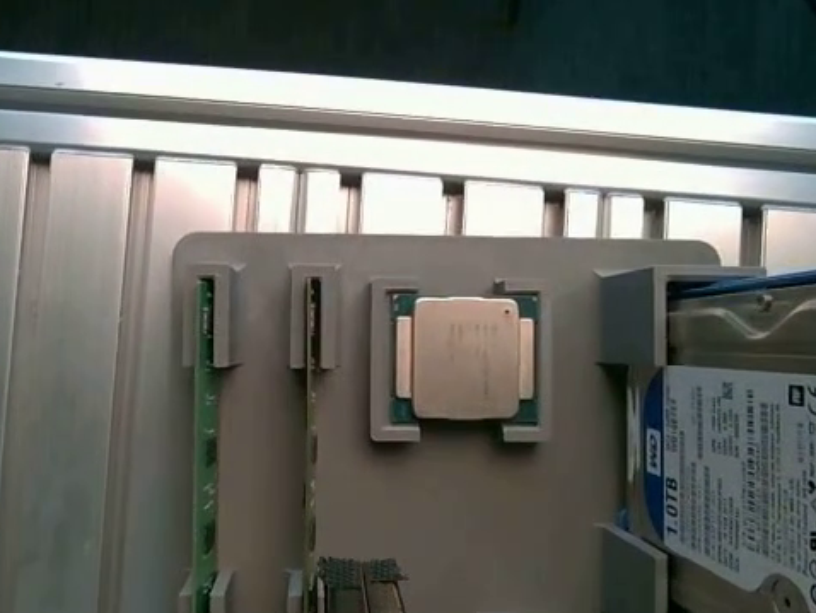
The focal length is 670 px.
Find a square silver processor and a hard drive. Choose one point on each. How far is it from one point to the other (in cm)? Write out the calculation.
Square silver processor: at (463, 337), depth: about 23.7 cm
Hard drive: at (751, 434), depth: about 17.6 cm
Offset across the image: about 6.9 cm
Depth offset = 23.7 - 17.6 = 6.1 cm
Total distance = sqrt(offset across the image^2 + depth offset^2) = sqrt(6.9^2 + 6.1^2) = 9.2 cm
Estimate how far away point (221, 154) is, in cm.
25.9
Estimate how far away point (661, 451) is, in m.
0.220
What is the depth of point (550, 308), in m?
0.241
